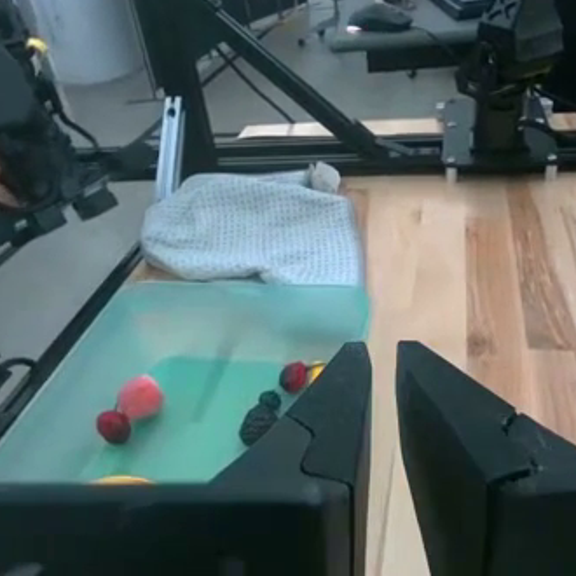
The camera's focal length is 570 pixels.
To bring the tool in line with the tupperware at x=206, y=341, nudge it left.
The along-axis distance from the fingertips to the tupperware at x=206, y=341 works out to 29.6 centimeters.
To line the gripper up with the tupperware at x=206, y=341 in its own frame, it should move 10.5 centimeters left and 15.6 centimeters down.
